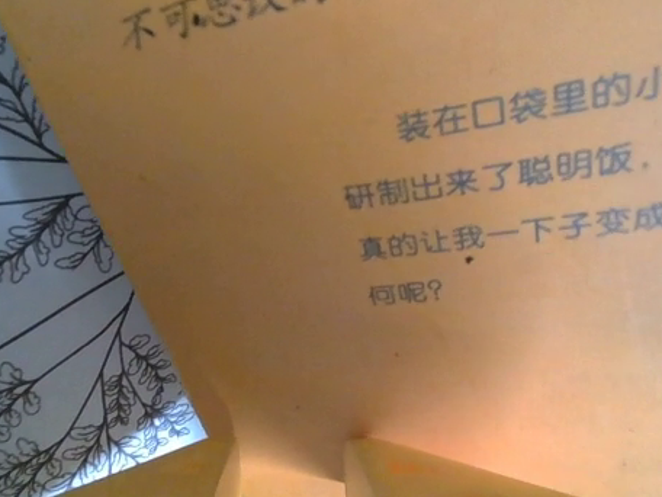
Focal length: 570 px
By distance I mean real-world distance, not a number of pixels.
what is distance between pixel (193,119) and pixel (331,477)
Roughly 2.7 inches.
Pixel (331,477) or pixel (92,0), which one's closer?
Pixel (92,0).
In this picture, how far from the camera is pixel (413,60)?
Roughly 2.6 inches.
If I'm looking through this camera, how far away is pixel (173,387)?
Roughly 3.9 inches.
